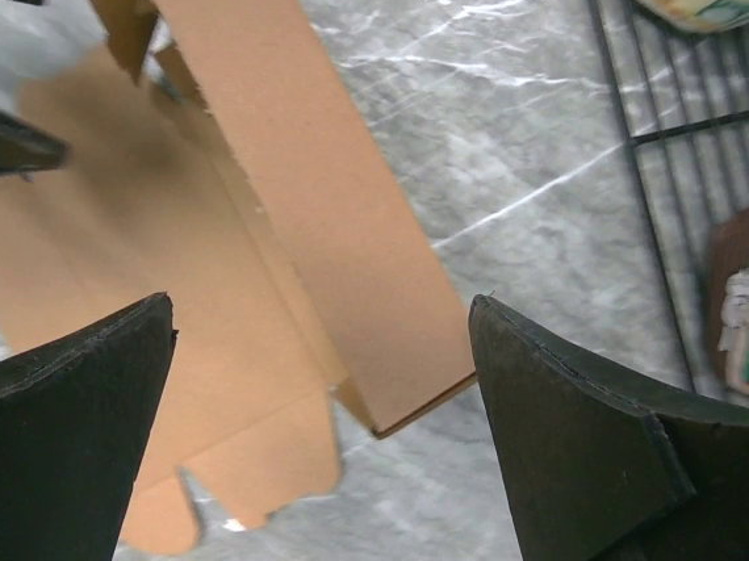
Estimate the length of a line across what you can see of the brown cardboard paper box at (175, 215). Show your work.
Actual span: about 26.8 cm
Edge pixels: (88, 55), (326, 491)
Apparent span = sqrt((326 - 88)^2 + (491 - 55)^2) = 497 px
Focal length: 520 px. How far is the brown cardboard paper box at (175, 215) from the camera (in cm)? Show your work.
Depth = focal length * actual span / apparent span = 520 * 26.8 / 497 = 28.0 cm
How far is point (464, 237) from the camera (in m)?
0.282
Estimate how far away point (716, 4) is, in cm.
24.4
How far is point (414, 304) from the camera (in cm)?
18.6
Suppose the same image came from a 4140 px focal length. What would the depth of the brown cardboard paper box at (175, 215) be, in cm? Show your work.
Depth = focal length * actual span / apparent span = 4140 * 26.8 / 497 = 223.2 cm
